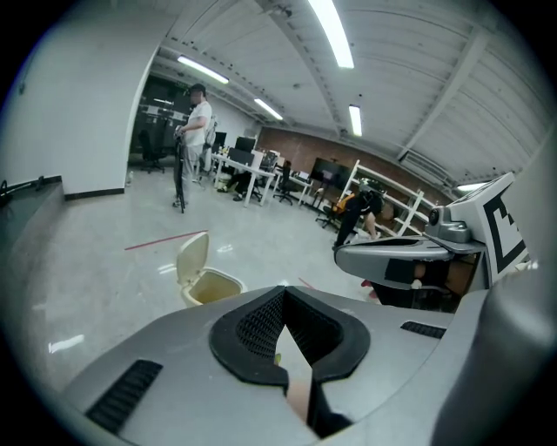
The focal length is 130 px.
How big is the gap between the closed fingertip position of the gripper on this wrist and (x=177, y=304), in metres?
0.99

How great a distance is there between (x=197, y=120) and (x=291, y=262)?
81.54 inches

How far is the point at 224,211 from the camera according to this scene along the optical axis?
2048 millimetres

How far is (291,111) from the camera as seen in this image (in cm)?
352.0

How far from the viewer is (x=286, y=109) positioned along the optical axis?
3.50 m

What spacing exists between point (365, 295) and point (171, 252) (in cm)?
215.7

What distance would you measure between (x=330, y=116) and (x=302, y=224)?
278.0 cm

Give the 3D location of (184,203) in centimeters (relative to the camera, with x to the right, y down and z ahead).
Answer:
(-147.2, -30.2, 174.0)

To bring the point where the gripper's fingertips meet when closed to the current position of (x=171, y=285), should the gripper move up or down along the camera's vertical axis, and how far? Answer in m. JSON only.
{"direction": "down", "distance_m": 0.393}

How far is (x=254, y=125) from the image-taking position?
15.862ft

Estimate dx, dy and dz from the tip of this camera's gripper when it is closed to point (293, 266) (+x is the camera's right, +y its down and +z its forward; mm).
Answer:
(133, 440, 1352)

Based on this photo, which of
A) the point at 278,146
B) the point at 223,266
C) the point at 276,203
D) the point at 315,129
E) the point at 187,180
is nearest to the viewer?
the point at 223,266

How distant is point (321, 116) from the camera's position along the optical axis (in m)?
3.20

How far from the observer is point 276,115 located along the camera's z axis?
3426mm

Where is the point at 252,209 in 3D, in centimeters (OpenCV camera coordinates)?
(-56.1, -26.8, 254.1)

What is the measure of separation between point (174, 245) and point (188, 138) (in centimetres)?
137.7

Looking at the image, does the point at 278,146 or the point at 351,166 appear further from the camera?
the point at 278,146

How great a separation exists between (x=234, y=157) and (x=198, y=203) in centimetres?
118.2

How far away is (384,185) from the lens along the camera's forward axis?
10.769ft

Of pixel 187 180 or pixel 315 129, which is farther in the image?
pixel 315 129

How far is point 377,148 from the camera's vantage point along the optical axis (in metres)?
3.27

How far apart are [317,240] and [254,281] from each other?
59.89 inches

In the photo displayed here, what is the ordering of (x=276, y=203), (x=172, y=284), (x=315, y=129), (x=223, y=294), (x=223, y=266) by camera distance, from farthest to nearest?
1. (x=315, y=129)
2. (x=276, y=203)
3. (x=223, y=266)
4. (x=172, y=284)
5. (x=223, y=294)

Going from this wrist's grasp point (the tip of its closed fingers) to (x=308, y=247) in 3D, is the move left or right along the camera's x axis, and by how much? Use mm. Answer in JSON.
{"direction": "right", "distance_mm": 406}

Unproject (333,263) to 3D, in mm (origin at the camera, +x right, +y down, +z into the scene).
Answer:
(767, 593, 1813)

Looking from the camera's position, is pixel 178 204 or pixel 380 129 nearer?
pixel 178 204

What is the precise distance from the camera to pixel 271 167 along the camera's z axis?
2.48 m
